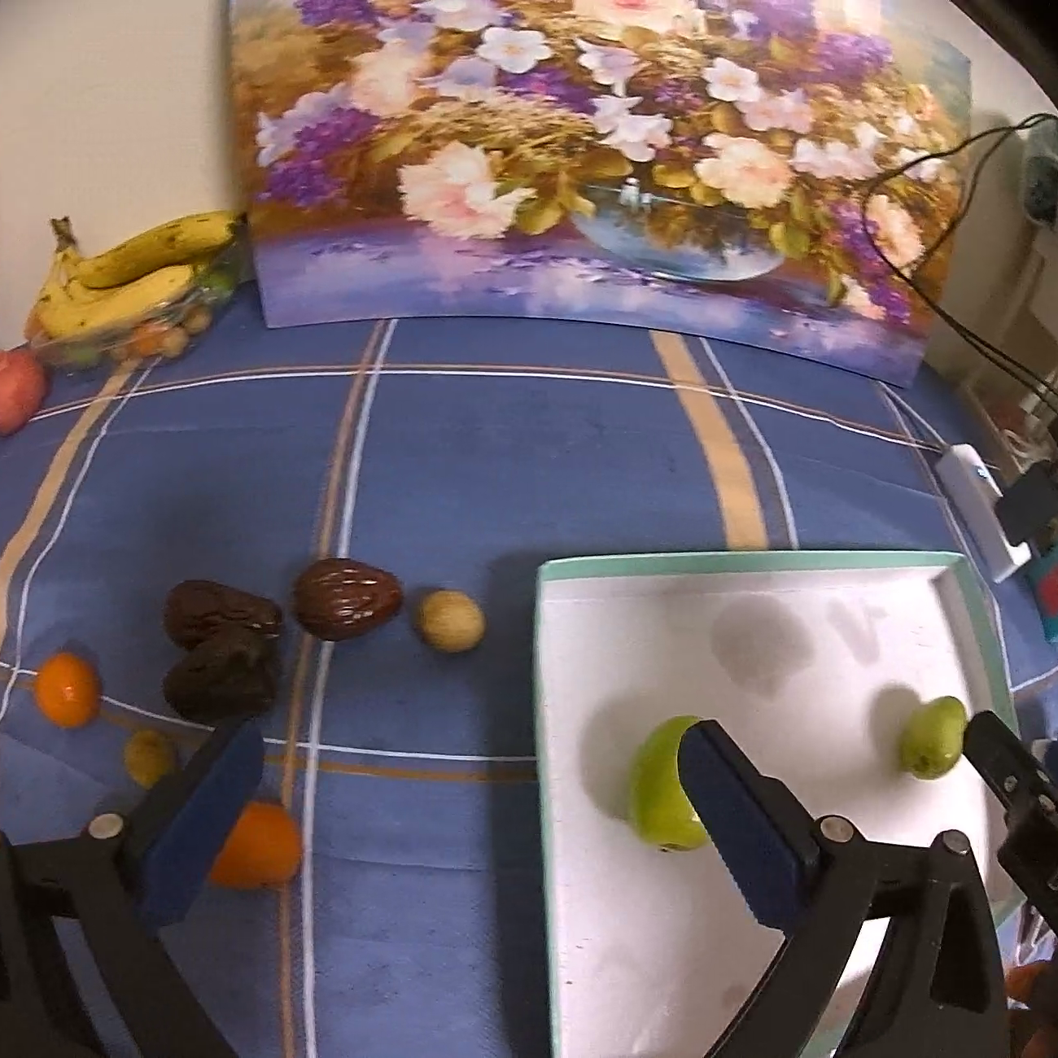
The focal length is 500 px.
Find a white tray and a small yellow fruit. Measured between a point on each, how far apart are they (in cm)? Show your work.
White tray: pixel (808, 652), depth ≈ 20.1 cm
Small yellow fruit: pixel (451, 622), depth ≈ 19.4 cm
Gap across the image ≈ 17.5 cm
Depth gap = 20.1 - 19.4 = 0.7 cm
Total distance = sqrt(gap across the image^2 + depth gap^2) = sqrt(17.5^2 + 0.7^2) = 17.5 cm
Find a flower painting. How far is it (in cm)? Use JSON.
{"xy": [641, 163], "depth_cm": 23.1}
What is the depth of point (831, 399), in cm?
29.8
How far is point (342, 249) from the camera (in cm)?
28.8
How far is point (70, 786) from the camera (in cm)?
16.8
